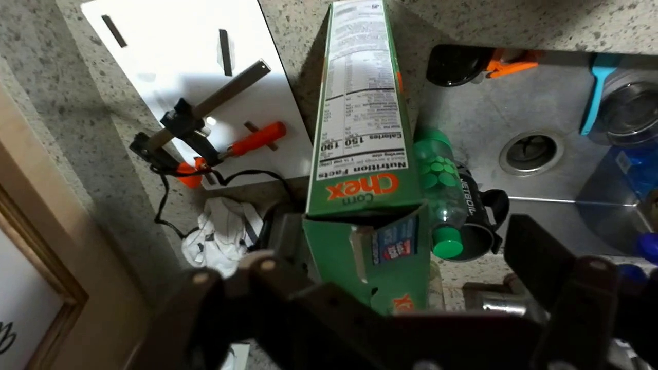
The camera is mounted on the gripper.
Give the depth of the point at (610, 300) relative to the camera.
9.1cm
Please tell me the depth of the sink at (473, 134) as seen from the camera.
69.9cm
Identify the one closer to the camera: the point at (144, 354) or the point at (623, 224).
The point at (144, 354)
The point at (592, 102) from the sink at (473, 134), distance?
19.0cm
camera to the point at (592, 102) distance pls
62.9cm
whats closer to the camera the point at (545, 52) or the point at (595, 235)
The point at (545, 52)
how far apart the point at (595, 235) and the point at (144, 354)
86.2cm
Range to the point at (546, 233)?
13.7cm
